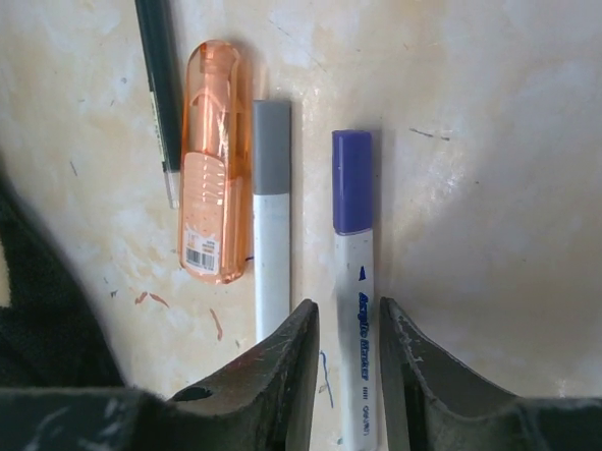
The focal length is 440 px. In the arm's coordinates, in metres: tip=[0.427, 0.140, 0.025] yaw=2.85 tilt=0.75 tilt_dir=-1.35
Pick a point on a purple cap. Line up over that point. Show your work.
Purple cap: at (350, 142)
Where the gripper would land: (350, 307)
Error right in the picture ≈ 0.002 m
Error up in the picture ≈ 0.055 m
Picture right, in the arm's axes = (cos(yaw), sin(yaw)) = (cos(2.85), sin(2.85)) = (-0.958, 0.287)
Picture up, in the arm's axes = (-sin(yaw), cos(yaw)) = (-0.287, -0.958)
Move = error right × picture right + error up × picture up = 0.002 × (-0.958, 0.287) + 0.055 × (-0.287, -0.958) = (-0.018, -0.052) m
Goal = tip + move = (0.427, 0.140) + (-0.018, -0.052) = (0.409, 0.088) m
Length of the move = √((-0.018)² + (-0.052)²) = 0.055 m
Lined up before moving (within 0.02 m)? 0.055 ≥ 0.02, so no
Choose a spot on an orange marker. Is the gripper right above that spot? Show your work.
Orange marker: at (216, 126)
Where the gripper would land: (350, 307)
Error right in the picture ≈ -0.047 m
Error up in the picture ≈ 0.060 m
Picture right, in the arm's axes = (cos(yaw), sin(yaw)) = (cos(2.85), sin(2.85)) = (-0.958, 0.287)
Picture up, in the arm's axes = (-sin(yaw), cos(yaw)) = (-0.287, -0.958)
Move = error right × picture right + error up × picture up = -0.047 × (-0.958, 0.287) + 0.060 × (-0.287, -0.958) = (0.028, -0.071) m
Goal = tip + move = (0.427, 0.140) + (0.028, -0.071) = (0.455, 0.069) m
Length of the move = √(0.028² + (-0.071)²) = 0.076 m
Lined up (within 0.02 m)? 0.076 ≥ 0.02, so no
